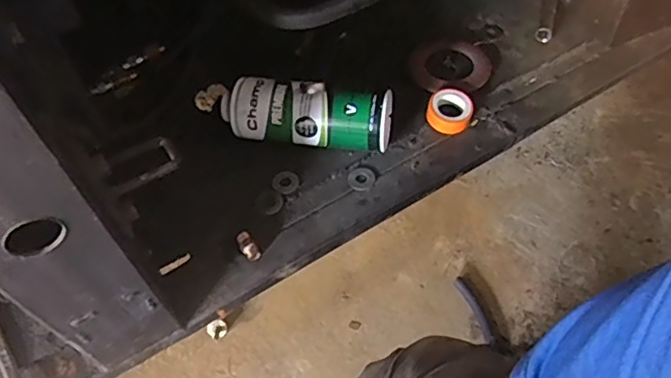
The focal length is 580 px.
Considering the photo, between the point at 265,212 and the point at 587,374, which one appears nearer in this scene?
the point at 587,374

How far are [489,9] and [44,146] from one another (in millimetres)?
607

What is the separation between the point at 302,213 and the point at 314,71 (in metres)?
0.204

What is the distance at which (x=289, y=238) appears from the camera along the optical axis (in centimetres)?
56.4

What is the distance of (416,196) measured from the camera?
0.587 metres

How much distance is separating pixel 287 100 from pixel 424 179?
6.31 inches

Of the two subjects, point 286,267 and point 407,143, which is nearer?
point 286,267

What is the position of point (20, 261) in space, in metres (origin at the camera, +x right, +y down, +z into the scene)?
(-0.173, 0.040, 0.333)

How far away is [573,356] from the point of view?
0.299m

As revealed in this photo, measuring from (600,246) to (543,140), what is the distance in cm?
23.6

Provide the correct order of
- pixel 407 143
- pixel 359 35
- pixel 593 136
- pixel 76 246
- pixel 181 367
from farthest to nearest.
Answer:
pixel 593 136, pixel 181 367, pixel 359 35, pixel 407 143, pixel 76 246

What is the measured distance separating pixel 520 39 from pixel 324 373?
545mm

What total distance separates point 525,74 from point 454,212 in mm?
390

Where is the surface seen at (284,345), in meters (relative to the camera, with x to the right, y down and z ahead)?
(-0.075, 0.238, 0.896)

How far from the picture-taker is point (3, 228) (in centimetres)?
31.1

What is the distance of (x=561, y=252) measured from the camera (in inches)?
37.53

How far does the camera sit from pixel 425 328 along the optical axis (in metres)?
0.899

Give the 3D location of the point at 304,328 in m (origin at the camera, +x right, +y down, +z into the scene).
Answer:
(-0.045, 0.217, 0.908)

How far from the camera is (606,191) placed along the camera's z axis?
1.009 m

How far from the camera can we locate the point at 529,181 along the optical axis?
1.037 metres

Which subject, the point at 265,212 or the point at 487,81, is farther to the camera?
the point at 487,81

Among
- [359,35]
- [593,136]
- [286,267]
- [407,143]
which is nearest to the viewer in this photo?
[286,267]

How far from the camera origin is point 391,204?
58.0 centimetres
